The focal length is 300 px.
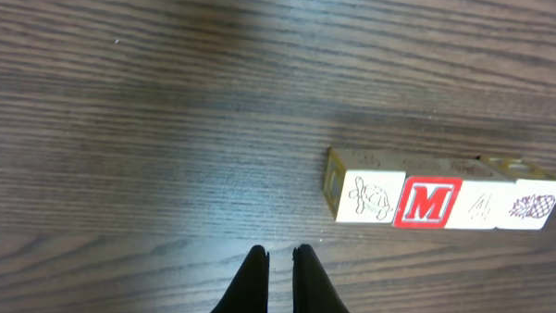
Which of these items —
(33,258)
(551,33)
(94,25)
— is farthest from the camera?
(33,258)

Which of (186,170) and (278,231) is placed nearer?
(186,170)

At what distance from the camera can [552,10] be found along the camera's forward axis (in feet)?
0.487

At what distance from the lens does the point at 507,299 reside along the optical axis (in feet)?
0.774

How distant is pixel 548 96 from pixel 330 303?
188 millimetres

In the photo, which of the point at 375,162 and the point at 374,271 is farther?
the point at 374,271

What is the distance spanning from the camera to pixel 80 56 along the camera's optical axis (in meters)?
0.135

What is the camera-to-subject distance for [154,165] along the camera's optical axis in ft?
0.526

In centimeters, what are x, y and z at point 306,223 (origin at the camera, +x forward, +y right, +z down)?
(18.6, 1.8, 4.1)

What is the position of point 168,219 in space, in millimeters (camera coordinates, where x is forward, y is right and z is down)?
(175, -64, 37)

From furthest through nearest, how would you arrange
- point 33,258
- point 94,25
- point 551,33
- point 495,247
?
point 495,247, point 33,258, point 551,33, point 94,25

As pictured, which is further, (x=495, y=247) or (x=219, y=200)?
(x=495, y=247)

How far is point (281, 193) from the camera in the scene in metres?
0.175

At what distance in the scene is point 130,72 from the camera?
0.140m

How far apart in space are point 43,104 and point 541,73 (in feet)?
0.842

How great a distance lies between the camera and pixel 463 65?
0.509 feet

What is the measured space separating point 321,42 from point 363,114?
0.044 m

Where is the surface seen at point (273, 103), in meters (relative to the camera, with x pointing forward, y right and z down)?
(0.153, -0.002, -0.027)

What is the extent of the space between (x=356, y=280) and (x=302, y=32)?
0.166 m

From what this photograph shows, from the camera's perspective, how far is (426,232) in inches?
7.84

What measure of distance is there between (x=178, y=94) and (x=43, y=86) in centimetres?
6.2

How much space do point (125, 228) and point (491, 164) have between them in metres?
0.215

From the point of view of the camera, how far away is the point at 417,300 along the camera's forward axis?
8.89 inches
